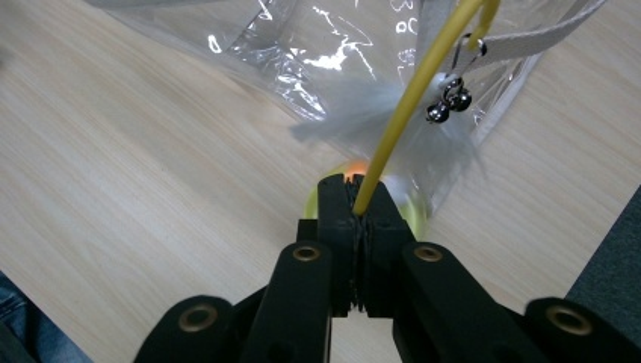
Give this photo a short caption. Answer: Black gripper above a light wooden surface
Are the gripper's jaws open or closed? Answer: The gripper's jaws are closed.
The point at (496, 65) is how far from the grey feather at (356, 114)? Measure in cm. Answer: Roughly 13.6 cm.
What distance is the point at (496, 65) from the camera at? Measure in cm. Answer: Roughly 29.7 cm.
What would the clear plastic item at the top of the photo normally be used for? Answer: It looks like a clear bag or pouch, which is normally used for holding things.
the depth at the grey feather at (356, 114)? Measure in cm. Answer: Roughly 29.7 cm.
